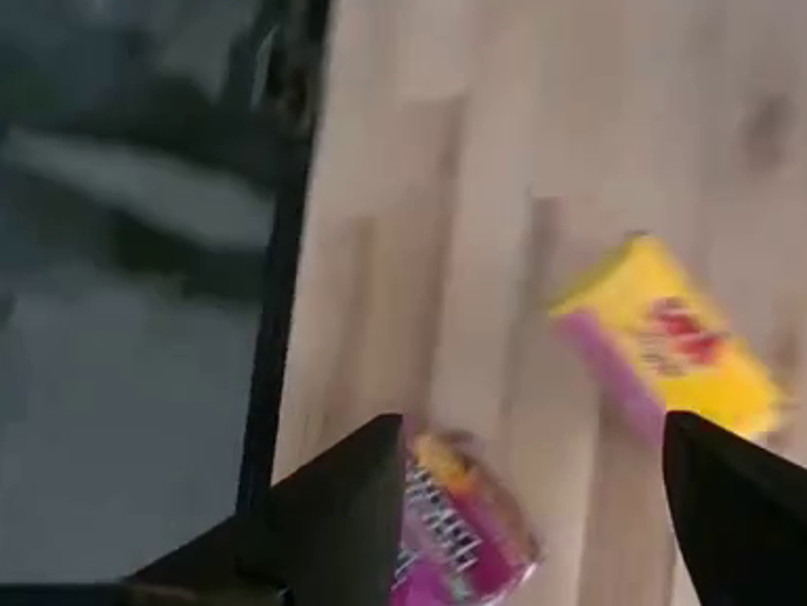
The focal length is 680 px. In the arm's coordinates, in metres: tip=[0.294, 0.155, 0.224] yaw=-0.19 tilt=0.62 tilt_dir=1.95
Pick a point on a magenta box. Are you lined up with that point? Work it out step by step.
Magenta box: at (454, 543)
Spot straight below the gripper: (675, 430)
Error right in the picture: about -0.075 m
Error up in the picture: about -0.043 m
Picture right, in the arm's axes = (cos(yaw), sin(yaw)) = (cos(-0.19), sin(-0.19)) = (0.982, -0.189)
Picture up, in the arm's axes = (-sin(yaw), cos(yaw)) = (0.189, 0.982)
Move = error right * picture right + error up * picture up = -0.075 * (0.982, -0.189) + (-0.043) * (0.189, 0.982) = (-0.082, -0.028) m
Target = tip + move = (0.294, 0.155) + (-0.082, -0.028) = (0.212, 0.127) m
Length of the move = sqrt((-0.082)^2 + (-0.028)^2) = 0.087 m
Lined up (within 0.02 m)? 0.087 >= 0.02, so no
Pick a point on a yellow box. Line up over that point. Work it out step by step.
Yellow box: at (671, 344)
Spot straight below the gripper: (675, 430)
Error right in the picture: about 0.011 m
Error up in the picture: about 0.027 m
Picture right, in the arm's axes = (cos(yaw), sin(yaw)) = (cos(-0.19), sin(-0.19)) = (0.982, -0.189)
Picture up, in the arm's axes = (-sin(yaw), cos(yaw)) = (0.189, 0.982)
Move = error right * picture right + error up * picture up = 0.011 * (0.982, -0.189) + 0.027 * (0.189, 0.982) = (0.016, 0.024) m
Target = tip + move = (0.294, 0.155) + (0.016, 0.024) = (0.310, 0.179) m
Length of the move = sqrt(0.016^2 + 0.024^2) = 0.029 m
Lined up already (within 0.02 m)? 0.029 >= 0.02, so no
